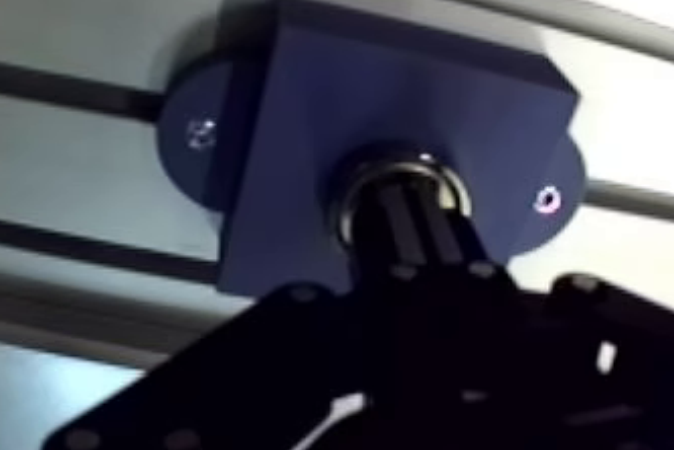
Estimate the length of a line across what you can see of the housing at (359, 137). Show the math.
Physical size ≈ 10.4 cm
Edges: (159, 157), (574, 116)
Apparent size = √((574 - 159)² + (157 - 116)²) = 417 px
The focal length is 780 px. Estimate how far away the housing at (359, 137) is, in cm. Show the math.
Depth = focal length × physical size / apparent size = 780 × 10.4 / 417 = 19.5 cm
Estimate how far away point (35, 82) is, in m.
0.20
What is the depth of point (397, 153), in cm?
18.1
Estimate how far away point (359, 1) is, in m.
0.19
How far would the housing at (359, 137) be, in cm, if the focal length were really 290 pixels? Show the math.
Depth = focal length × physical size / apparent size = 290 × 10.4 / 417 = 7.2 cm
